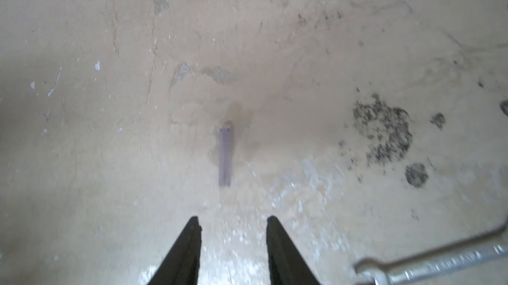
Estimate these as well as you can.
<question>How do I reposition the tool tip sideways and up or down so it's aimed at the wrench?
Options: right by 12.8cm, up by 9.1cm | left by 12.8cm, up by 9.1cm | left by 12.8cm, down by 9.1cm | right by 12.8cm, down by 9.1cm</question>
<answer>right by 12.8cm, down by 9.1cm</answer>
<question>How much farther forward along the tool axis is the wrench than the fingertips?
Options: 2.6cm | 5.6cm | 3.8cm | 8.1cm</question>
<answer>2.6cm</answer>
